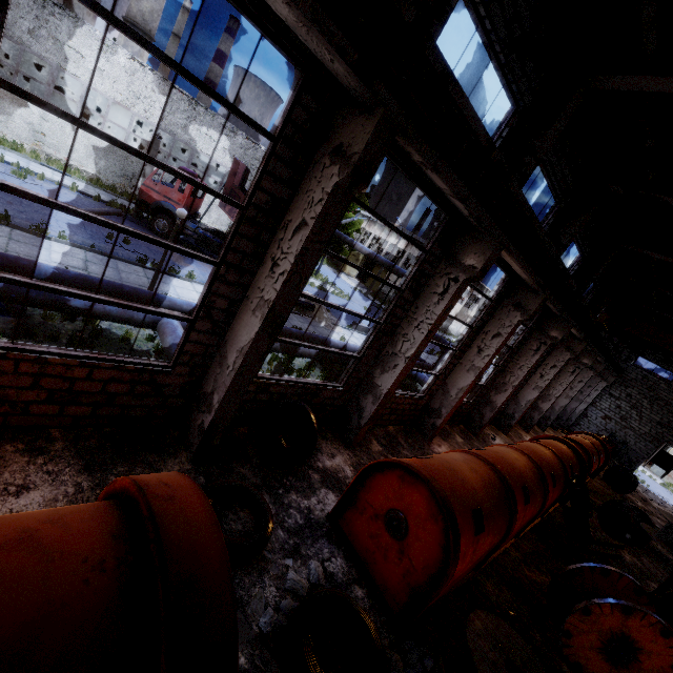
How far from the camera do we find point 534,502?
8484 mm

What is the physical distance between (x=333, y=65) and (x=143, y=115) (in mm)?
24558

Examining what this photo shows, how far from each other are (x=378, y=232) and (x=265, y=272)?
168 ft

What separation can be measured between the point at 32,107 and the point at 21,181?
761 cm

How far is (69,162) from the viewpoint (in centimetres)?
2127

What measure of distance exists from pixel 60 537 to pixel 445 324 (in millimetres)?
57223

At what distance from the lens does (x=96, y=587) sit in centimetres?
216

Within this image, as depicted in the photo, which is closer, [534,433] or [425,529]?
[425,529]

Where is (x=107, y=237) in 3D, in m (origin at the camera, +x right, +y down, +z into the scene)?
(-9.92, -4.31, 14.60)

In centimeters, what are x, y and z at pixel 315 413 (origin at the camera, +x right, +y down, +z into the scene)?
(-55, 208, 907)

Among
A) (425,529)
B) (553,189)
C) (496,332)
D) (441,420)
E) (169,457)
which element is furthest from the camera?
(441,420)

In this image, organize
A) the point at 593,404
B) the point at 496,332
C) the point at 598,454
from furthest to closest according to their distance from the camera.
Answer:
the point at 593,404 → the point at 598,454 → the point at 496,332

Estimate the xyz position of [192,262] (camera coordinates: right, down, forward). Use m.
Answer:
(-7.80, -4.03, 18.28)

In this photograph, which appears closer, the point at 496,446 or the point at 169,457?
the point at 169,457

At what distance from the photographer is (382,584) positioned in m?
5.78

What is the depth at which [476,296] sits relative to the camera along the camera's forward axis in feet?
187

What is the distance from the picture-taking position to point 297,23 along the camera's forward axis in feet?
12.0

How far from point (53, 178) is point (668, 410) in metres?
46.1

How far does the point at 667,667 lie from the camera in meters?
6.08

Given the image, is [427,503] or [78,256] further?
[78,256]

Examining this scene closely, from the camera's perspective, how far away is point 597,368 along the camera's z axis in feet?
78.2

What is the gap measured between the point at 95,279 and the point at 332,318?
53.8ft

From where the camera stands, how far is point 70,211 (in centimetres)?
404
